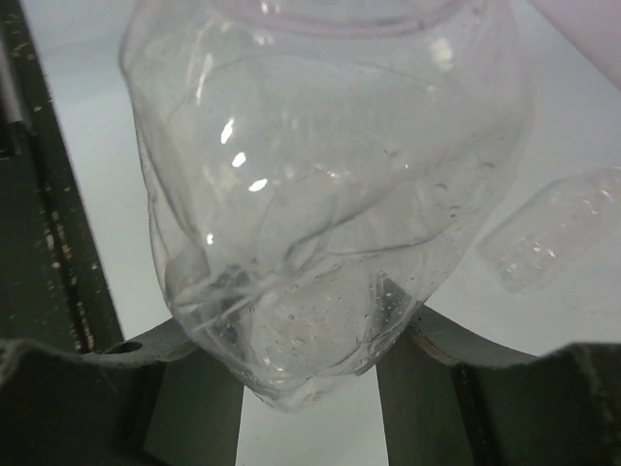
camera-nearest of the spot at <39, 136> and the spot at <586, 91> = spot at <39, 136>
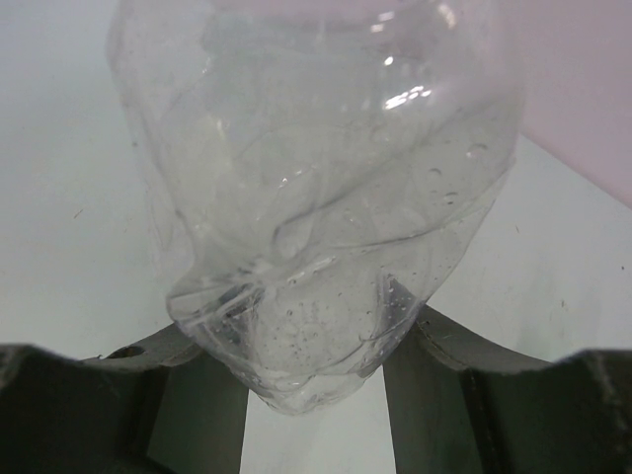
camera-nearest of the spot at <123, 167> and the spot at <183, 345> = spot at <183, 345>
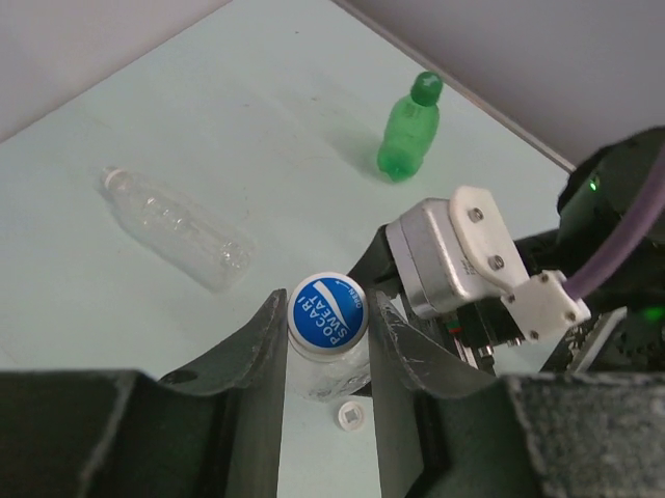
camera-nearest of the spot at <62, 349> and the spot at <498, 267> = spot at <498, 267>
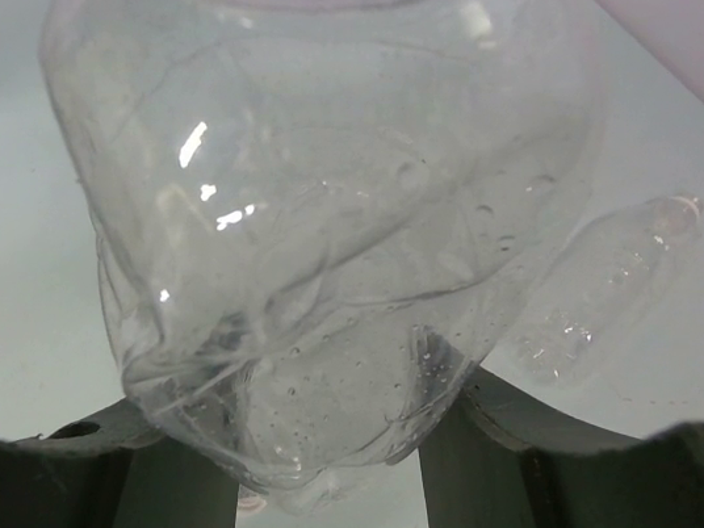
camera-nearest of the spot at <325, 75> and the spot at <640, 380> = spot at <640, 380>
